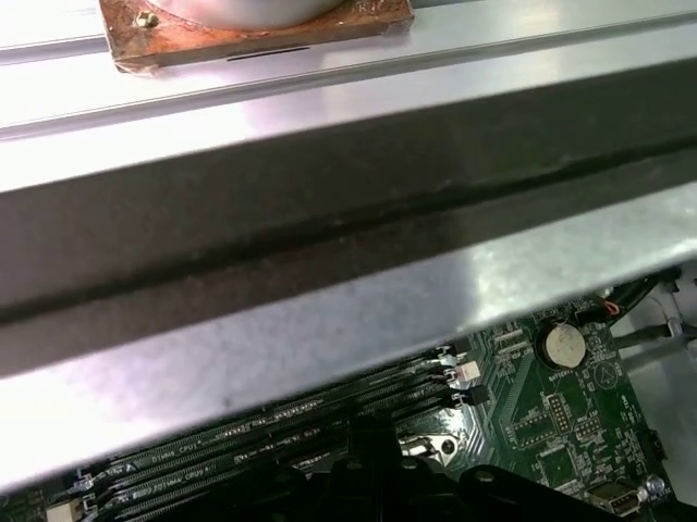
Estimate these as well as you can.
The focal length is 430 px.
Can you tell if the spot at pixel 595,427 is more than 4.7 in away from the camera?
=> yes
Which is closest to the camera between the spot at pixel 190,442 and the spot at pixel 82,240? Answer in a sentence.
=> From the camera's viewpoint, the closer of the spot at pixel 190,442 and the spot at pixel 82,240 is the spot at pixel 82,240.
Can you tell how far the spot at pixel 643,467 is from the camera? Answer in a sentence.
=> The spot at pixel 643,467 has a depth from the camera of 7.6 in.
Which is further into the scene, the spot at pixel 406,364 or the spot at pixel 297,479? Answer in a sentence.
=> Of the spot at pixel 406,364 and the spot at pixel 297,479, the more remote from the camera is the spot at pixel 406,364.
Are the camera and the spot at pixel 298,474 less than 8 in apart?
=> yes
